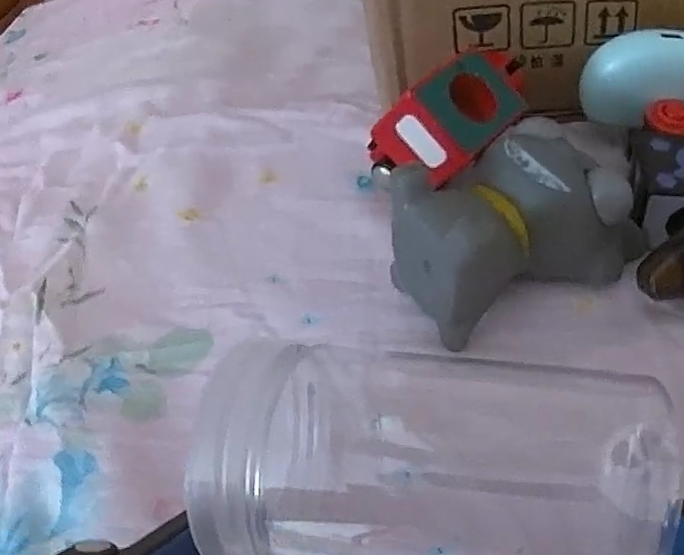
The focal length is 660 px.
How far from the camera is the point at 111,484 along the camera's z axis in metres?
0.168

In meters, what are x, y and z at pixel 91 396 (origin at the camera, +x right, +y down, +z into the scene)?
(-0.078, 0.034, 0.190)

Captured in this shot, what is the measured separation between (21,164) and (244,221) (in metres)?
0.142

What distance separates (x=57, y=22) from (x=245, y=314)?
35.7 centimetres

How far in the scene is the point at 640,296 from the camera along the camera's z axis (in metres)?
0.181

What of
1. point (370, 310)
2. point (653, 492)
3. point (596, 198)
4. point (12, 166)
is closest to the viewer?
point (653, 492)

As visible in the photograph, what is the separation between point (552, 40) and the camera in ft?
0.725

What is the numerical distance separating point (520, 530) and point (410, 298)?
0.096m

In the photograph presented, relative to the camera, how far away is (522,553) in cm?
10.9

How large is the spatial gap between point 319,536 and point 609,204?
0.379 ft

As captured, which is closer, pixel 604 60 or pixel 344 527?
pixel 344 527

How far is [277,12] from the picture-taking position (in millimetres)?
355

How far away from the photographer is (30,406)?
0.626 ft

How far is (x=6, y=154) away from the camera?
30.4 cm

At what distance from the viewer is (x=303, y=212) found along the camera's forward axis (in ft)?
0.761

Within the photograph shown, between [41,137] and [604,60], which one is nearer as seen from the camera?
[604,60]

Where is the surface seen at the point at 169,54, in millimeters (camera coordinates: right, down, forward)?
(-97, -122, 338)
